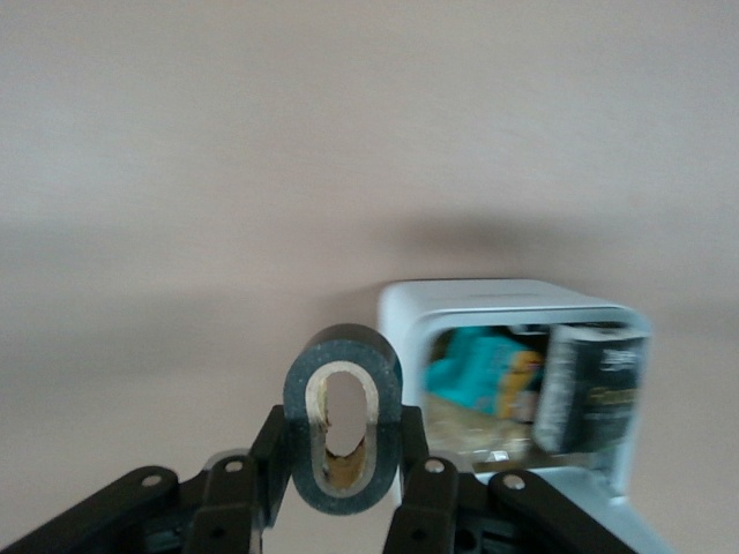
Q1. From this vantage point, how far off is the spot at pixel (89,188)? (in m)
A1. 0.312m.

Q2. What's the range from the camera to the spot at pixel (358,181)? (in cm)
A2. 33.8cm.

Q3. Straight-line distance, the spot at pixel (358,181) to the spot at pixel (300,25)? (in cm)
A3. 11.5cm.

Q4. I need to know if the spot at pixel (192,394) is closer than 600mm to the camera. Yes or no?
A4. Yes.

